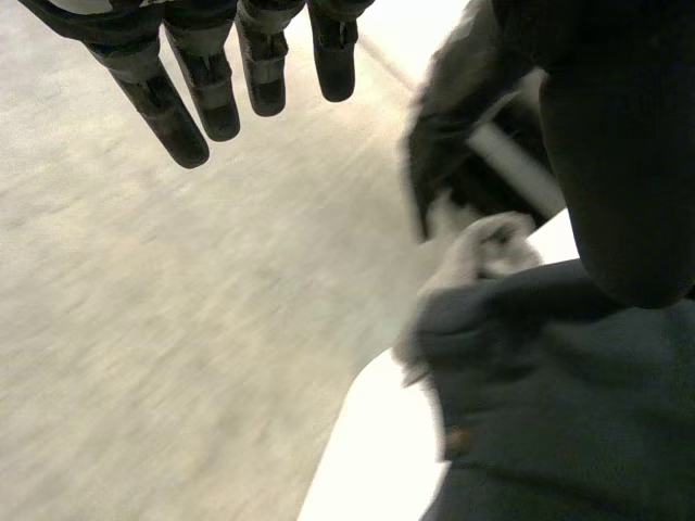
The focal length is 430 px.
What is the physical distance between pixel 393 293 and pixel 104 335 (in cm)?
67.9

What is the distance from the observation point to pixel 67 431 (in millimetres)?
519

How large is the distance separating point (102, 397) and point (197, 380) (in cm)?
13.2

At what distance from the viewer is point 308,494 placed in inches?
25.58

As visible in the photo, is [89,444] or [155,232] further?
[155,232]

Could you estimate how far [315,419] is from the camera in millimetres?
745

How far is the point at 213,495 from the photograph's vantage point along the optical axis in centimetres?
57.5

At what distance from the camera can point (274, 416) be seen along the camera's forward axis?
70.1 centimetres

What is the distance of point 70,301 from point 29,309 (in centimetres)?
4.9

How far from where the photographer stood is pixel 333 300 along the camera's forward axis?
95.2 cm

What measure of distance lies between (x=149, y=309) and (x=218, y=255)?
0.598 ft

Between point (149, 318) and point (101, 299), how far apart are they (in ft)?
0.241

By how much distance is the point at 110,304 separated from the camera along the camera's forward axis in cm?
64.1

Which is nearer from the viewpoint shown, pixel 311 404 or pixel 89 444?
pixel 89 444

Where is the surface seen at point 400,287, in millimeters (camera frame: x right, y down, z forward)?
(137, 61, 1138)

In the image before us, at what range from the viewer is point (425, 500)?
400 mm

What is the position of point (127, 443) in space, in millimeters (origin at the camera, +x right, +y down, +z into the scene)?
(-287, 234, 550)

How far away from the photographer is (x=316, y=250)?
1.009 m

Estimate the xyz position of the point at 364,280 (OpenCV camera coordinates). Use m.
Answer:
(0.039, 0.041, 1.056)

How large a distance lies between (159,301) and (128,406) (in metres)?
0.178

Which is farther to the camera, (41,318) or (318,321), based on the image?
(318,321)
